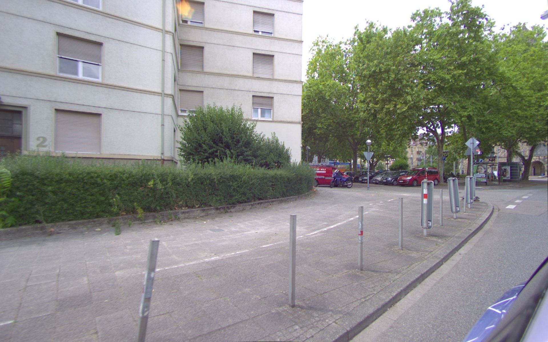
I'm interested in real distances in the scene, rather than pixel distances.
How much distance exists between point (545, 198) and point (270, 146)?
14062 millimetres

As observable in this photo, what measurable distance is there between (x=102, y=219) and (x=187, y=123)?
570 centimetres

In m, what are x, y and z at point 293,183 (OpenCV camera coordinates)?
(1.02, 0.63, 12.23)

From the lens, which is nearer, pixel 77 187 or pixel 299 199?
pixel 77 187

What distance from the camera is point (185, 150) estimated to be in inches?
488

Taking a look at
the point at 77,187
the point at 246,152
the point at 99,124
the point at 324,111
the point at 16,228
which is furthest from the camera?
the point at 324,111

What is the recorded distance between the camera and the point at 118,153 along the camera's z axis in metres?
12.6

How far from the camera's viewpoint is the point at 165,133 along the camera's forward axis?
45.5ft

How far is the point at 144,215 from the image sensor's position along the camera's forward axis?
681 centimetres

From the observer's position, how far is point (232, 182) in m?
8.98

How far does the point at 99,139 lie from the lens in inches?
489

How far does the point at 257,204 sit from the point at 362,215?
3.51m

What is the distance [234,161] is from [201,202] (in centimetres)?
186

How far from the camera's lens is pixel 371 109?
28328 mm

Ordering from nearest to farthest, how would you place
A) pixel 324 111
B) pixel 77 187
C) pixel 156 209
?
pixel 77 187 < pixel 156 209 < pixel 324 111

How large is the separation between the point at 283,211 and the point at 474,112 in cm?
2489

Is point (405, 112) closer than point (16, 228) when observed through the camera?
No

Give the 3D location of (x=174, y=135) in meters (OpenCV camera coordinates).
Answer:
(-5.35, -1.74, 15.76)

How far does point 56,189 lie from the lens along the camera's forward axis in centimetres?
576

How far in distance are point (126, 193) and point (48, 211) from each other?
5.05 ft

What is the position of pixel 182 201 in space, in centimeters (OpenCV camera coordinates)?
(-241, 91, 782)

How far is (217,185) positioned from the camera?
8.60m

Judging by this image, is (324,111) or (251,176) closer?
(251,176)
